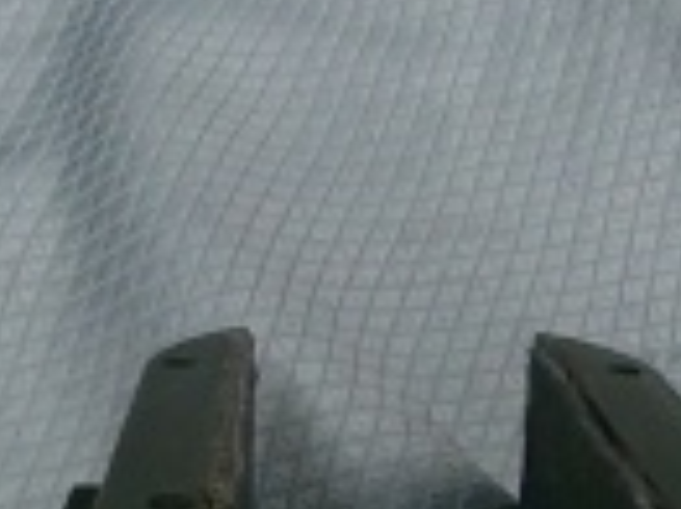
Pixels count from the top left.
Could you estimate how far the spot at pixel 626,158 is from the camera?
Roughly 13.7 cm.
Hey, which is nearer the camera, the spot at pixel 678,428 or the spot at pixel 194,85?
The spot at pixel 678,428.
What's the distance from my viewpoint to the spot at pixel 220,137?
Roughly 13.7 cm.
If you measured from the camera, how much farther would the spot at pixel 122,158 be than the spot at pixel 558,470?
Roughly 4.7 cm.
How far is the spot at pixel 330,231 from where the picture was taken?
Roughly 13.0 cm.
How far is the spot at pixel 220,137 from the spot at pixel 194,85?
Roughly 0.9 cm.
For the log: distance between the spot at pixel 122,158 and the spot at pixel 678,428?
Roughly 7.6 cm.
